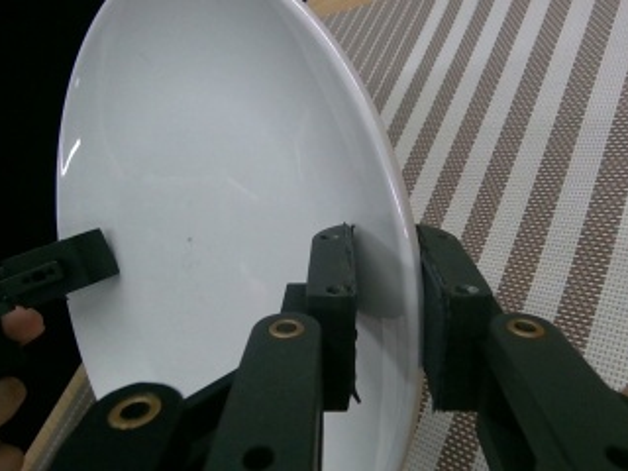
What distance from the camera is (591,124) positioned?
0.168m

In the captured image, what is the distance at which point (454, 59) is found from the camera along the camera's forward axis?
0.785ft

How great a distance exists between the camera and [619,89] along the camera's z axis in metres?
0.168

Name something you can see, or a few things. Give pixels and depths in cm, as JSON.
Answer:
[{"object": "plate", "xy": [205, 148], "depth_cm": 16.5}]

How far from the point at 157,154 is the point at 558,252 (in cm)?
16.4

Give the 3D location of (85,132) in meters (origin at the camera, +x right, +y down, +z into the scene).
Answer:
(-0.104, -0.047, 0.202)

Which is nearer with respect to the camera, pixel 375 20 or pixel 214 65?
pixel 214 65

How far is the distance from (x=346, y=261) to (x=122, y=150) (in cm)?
15.0

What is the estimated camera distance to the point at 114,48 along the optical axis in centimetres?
17.2

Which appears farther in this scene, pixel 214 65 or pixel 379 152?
pixel 214 65

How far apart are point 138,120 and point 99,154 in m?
0.031

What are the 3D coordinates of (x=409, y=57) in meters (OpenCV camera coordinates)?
(0.061, -0.113, 0.266)

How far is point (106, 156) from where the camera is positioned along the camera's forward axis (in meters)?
0.199

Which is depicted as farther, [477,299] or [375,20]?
[375,20]

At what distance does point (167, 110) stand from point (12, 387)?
15.9 centimetres

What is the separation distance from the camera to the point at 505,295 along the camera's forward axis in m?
0.155

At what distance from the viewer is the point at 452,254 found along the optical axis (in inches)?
3.26

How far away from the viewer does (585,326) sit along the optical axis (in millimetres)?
134
